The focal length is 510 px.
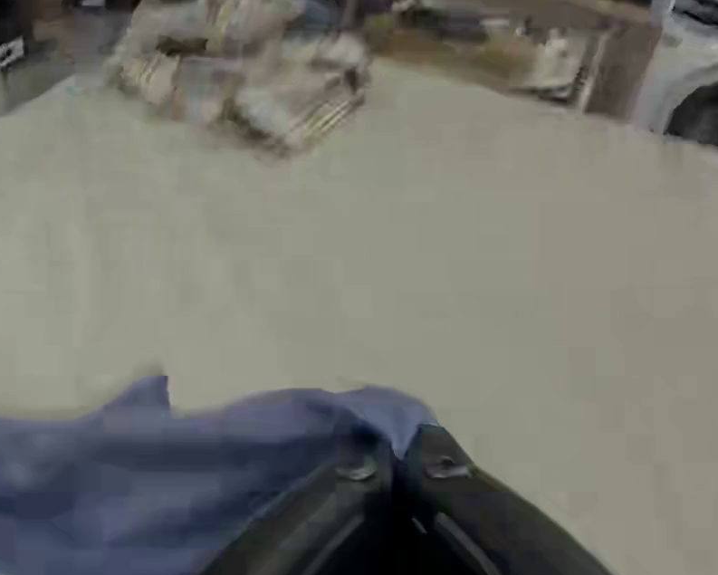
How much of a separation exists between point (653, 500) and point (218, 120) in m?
0.609

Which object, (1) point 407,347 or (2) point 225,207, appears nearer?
(1) point 407,347

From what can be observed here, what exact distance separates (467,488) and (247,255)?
39.4cm

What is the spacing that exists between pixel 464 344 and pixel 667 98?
3.793 ft

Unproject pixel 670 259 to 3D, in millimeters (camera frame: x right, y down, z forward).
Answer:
(370, -23, 542)

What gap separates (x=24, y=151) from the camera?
52.4 cm

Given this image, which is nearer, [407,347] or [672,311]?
[407,347]

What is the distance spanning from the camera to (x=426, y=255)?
0.494 metres

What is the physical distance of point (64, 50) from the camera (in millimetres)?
2267

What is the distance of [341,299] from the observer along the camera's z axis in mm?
437

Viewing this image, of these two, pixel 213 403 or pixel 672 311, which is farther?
pixel 672 311

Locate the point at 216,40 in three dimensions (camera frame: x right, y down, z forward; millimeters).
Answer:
(-206, -341, 651)

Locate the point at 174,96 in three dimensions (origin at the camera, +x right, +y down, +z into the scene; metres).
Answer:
(-0.251, -0.247, 0.630)

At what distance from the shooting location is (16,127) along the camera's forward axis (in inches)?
22.05

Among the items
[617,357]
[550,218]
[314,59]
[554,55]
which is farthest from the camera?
[554,55]

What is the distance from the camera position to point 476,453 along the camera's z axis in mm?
344

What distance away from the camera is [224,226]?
0.481m

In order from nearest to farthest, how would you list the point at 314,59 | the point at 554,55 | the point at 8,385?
the point at 8,385
the point at 314,59
the point at 554,55

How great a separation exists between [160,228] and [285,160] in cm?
18.2

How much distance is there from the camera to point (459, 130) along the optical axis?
724 mm

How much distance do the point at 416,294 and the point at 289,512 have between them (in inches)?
14.77

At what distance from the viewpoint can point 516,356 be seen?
414 millimetres

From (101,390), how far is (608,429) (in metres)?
0.374
